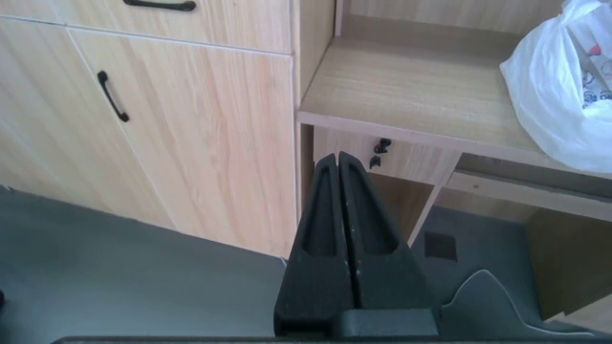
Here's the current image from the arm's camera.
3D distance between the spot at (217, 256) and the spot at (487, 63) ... 934 mm
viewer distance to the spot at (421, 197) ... 776 mm
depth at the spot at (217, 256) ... 1064 mm
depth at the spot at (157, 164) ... 796 mm
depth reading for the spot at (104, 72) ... 613 mm
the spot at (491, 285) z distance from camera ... 1047 mm
